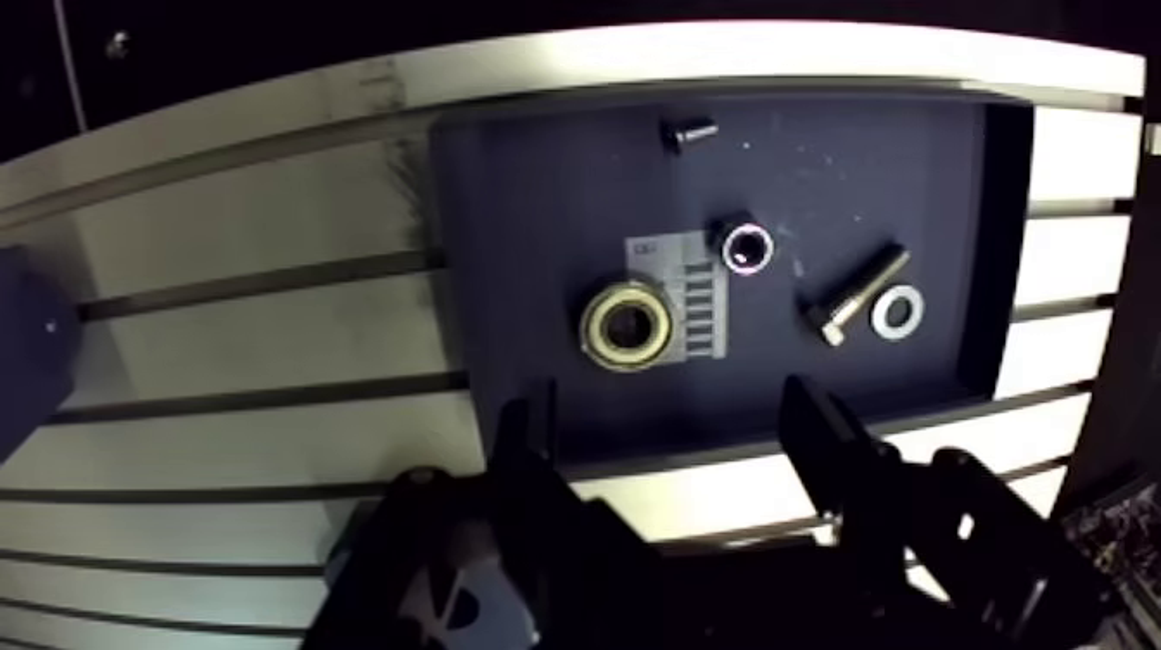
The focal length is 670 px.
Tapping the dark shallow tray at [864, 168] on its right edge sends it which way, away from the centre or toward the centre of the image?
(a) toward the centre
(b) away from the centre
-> a
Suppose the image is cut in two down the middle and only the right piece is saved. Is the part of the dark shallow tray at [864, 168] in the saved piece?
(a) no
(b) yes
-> b
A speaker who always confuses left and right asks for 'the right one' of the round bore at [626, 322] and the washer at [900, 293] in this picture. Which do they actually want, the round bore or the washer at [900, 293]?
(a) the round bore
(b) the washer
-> a
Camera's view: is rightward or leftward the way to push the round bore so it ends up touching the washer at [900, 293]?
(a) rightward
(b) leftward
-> a
